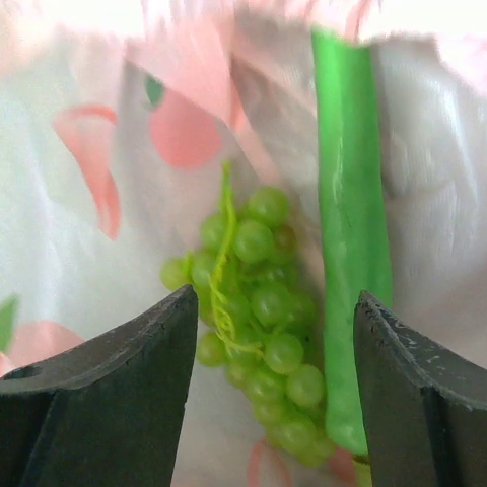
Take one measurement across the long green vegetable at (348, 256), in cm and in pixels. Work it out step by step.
Real span ≈ 2.9 cm
Endpoints: (323, 258), (389, 255)
Span in the image = √((389 - 323)² + (258 - 255)²) = 66 px
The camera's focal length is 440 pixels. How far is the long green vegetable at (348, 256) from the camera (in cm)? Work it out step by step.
Distance from the camera = focal length · real span / span in the image = 440 · 2.9 / 66 = 19.3 cm
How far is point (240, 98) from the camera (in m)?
0.217
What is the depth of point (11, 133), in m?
0.270
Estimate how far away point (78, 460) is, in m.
0.066
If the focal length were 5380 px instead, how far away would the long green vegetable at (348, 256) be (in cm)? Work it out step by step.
Distance from the camera = focal length · real span / span in the image = 5380 · 2.9 / 66 = 236.4 cm
